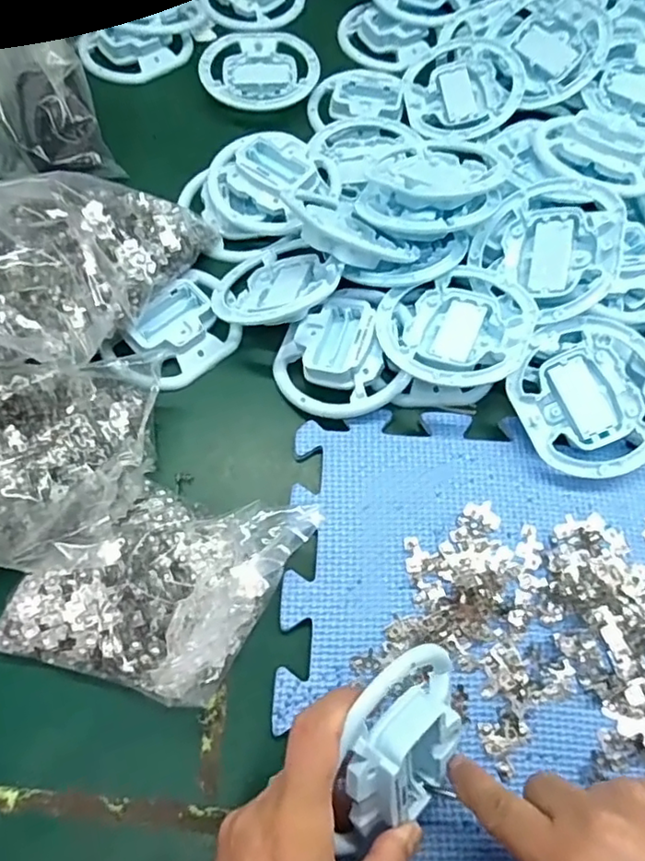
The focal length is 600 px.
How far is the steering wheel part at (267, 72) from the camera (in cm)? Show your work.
Edges: (198, 74), (321, 70)
Actual size ≈ 11.2 cm
Size in the image = √((321 − 198)² + (74 − 70)²) = 123 px
Distance from the camera = focal length × actual size / size in the image = 600 × 11.2 / 123 = 54.6 cm
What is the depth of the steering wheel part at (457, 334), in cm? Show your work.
Edges: (375, 324), (537, 324)
Actual size ≈ 10.8 cm
Size in the image = 537 − 375 = 162 px
Distance from the camera = focal length × actual size / size in the image = 600 × 10.8 / 162 = 40.0 cm
